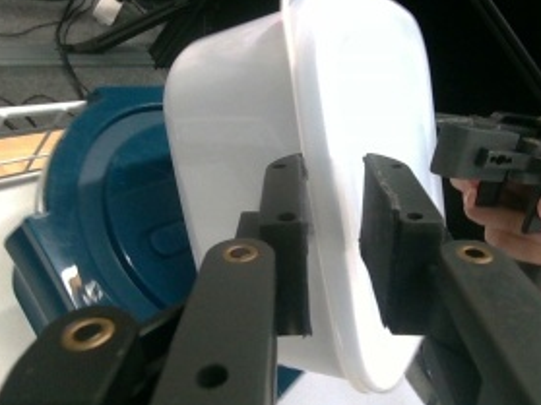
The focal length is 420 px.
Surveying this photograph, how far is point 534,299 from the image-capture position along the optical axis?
60 mm

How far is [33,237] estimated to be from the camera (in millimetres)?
140

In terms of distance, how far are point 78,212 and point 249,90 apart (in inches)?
2.89

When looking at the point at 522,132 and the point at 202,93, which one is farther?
the point at 522,132

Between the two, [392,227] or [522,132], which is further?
[522,132]

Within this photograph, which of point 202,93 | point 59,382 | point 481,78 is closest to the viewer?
point 59,382

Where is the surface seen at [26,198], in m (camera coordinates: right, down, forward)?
(-0.118, -0.002, 0.214)

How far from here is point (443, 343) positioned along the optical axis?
0.073m

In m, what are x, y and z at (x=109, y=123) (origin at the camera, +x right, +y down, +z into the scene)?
(-0.066, -0.033, 0.180)

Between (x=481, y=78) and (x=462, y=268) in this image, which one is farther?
(x=481, y=78)

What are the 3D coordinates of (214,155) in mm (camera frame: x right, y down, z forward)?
(-21, -18, 164)

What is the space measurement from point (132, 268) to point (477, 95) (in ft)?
4.071

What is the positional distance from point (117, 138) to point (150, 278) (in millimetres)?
61

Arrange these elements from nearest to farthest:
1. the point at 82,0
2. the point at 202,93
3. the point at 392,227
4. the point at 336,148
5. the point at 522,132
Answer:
1. the point at 392,227
2. the point at 336,148
3. the point at 202,93
4. the point at 522,132
5. the point at 82,0

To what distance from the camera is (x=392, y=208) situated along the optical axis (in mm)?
83

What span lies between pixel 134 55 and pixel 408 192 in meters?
1.748

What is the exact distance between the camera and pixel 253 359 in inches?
2.12

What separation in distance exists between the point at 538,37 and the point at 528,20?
5.5 centimetres

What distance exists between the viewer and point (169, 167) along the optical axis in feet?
0.629

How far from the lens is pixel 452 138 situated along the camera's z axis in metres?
0.179

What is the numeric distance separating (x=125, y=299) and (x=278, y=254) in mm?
86

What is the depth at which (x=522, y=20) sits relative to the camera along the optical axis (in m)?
1.085

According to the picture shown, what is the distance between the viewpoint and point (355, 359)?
0.134 metres
